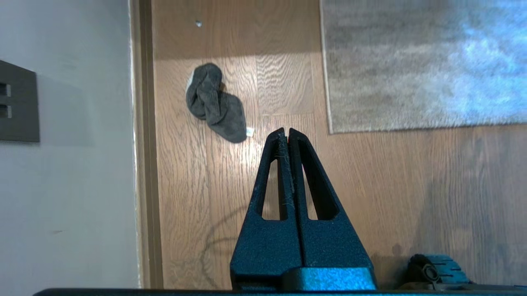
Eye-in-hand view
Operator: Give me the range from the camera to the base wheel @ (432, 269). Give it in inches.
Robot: Roughly 17.7in from the viewpoint.
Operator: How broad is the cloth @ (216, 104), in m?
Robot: About 0.098m across.
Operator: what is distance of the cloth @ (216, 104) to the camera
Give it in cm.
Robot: The cloth @ (216, 104) sits about 55.5cm away.
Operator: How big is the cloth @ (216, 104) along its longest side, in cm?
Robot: About 18.2cm.
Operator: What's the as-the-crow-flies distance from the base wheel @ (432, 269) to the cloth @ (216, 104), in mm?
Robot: 494mm
